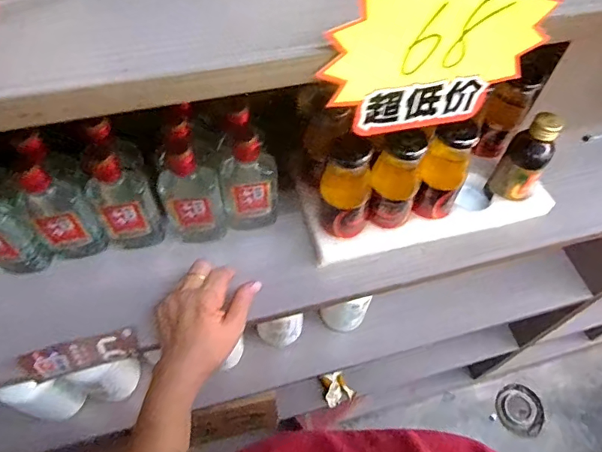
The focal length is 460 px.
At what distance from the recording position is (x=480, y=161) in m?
0.57

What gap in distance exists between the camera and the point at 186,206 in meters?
0.46

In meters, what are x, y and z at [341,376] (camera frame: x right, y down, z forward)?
(0.092, 0.345, 1.042)

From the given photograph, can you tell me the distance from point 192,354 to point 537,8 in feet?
1.23

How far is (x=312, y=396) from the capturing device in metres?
1.04

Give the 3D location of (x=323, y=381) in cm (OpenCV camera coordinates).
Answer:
(5.2, 35.5, 104.3)

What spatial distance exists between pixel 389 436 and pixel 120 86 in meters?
0.30

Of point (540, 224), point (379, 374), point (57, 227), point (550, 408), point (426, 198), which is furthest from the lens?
point (550, 408)

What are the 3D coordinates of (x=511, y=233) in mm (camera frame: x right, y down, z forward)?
(258, 10, 558)

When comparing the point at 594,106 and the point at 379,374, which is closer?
the point at 594,106

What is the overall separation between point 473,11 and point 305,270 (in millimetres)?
365

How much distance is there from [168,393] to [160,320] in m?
0.07

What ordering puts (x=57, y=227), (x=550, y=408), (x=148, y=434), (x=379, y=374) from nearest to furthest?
(x=148, y=434), (x=57, y=227), (x=379, y=374), (x=550, y=408)

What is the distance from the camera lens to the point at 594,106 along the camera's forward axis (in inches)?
23.31

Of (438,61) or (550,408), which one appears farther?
(550,408)

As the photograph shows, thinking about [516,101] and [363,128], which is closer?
[363,128]

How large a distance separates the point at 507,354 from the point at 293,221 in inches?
35.90

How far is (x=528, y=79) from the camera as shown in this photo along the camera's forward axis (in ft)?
1.61

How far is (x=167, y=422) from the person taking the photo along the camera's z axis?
16.42 inches

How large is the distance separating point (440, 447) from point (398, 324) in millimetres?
495

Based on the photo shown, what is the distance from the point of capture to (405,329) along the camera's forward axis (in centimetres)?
83.9

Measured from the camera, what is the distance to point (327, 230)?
1.647ft

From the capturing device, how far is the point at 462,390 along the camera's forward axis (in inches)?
55.92
